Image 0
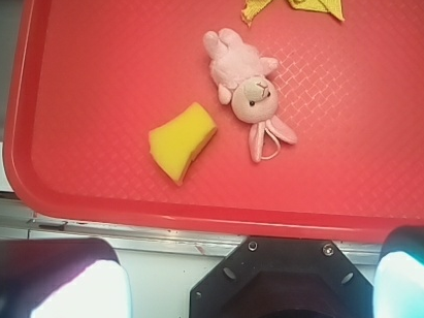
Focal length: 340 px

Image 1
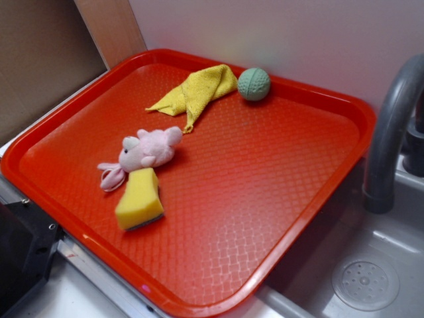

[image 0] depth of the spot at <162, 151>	0.270 m
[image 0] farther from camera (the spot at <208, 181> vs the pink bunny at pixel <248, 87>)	the spot at <208, 181>
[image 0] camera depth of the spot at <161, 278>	0.296 m
